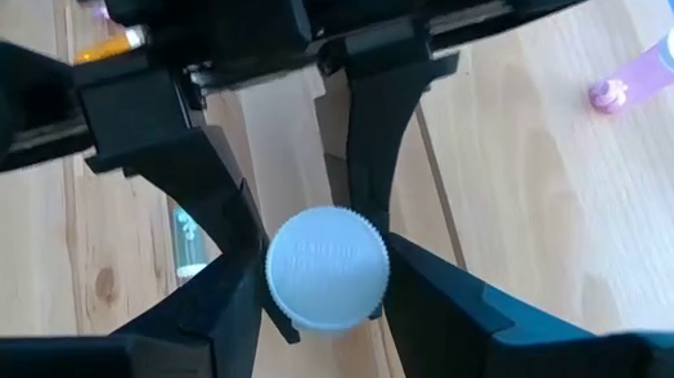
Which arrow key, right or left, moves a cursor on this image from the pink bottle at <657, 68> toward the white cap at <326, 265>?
left
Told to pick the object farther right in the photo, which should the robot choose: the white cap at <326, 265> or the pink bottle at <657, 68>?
the pink bottle
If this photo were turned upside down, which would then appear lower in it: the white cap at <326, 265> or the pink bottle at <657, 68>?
the pink bottle
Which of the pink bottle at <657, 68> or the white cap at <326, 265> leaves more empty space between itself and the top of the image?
the white cap
